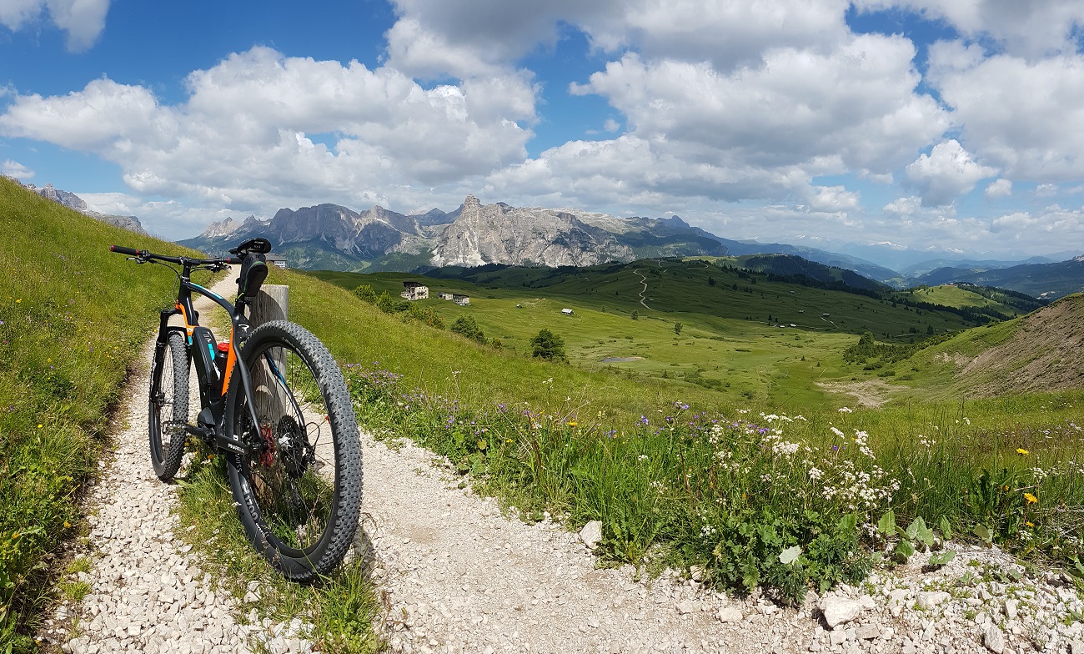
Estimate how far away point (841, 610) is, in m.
4.336
